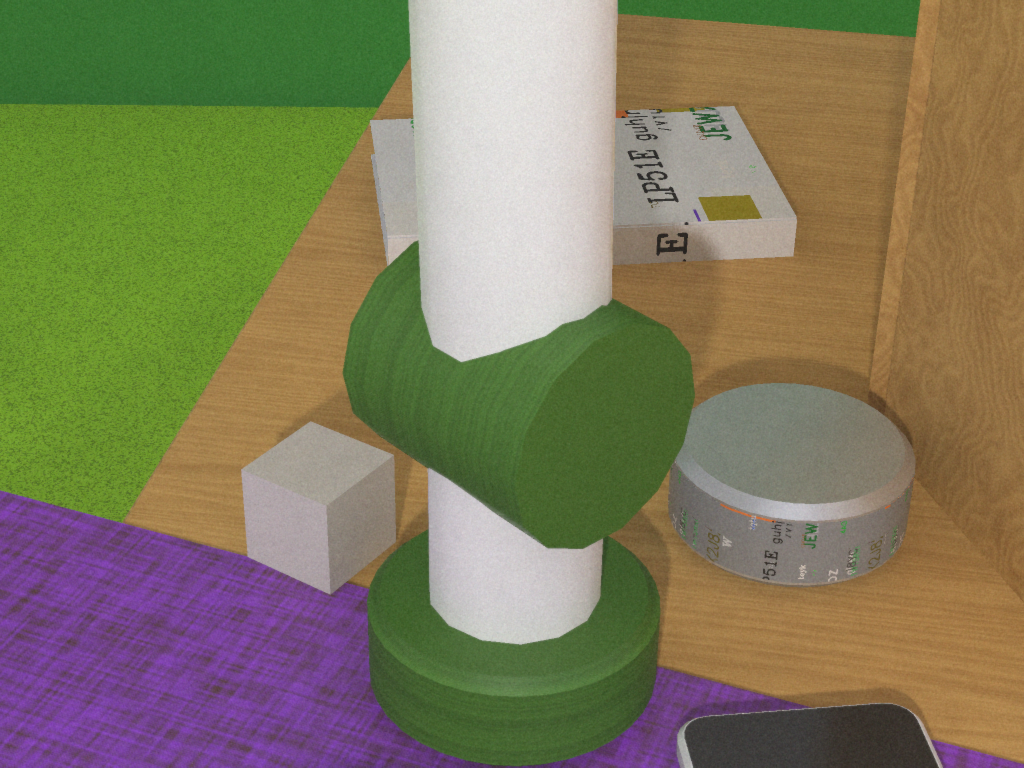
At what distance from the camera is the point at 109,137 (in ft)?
9.488

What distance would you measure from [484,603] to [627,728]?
0.206 ft

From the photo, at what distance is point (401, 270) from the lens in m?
0.543

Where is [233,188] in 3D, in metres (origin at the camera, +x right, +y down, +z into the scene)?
(-0.404, -0.284, 2.747)

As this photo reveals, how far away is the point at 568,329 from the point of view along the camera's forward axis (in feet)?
1.664

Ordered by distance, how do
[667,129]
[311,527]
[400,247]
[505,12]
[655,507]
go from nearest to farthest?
1. [505,12]
2. [311,527]
3. [655,507]
4. [400,247]
5. [667,129]

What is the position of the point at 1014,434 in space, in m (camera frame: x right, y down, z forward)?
(0.168, 0.017, 0.633)

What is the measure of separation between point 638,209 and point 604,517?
33.6 centimetres

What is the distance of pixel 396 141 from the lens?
91.0 cm

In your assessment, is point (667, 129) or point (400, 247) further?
point (667, 129)

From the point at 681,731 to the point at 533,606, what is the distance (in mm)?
62

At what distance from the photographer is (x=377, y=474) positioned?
64.1 cm

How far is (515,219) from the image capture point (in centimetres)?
48.9

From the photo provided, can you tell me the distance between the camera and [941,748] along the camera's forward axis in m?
0.579

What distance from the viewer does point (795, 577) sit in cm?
64.2

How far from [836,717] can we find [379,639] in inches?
5.57

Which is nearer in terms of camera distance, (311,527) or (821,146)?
(311,527)

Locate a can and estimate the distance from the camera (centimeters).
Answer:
(791, 485), 64.0 centimeters
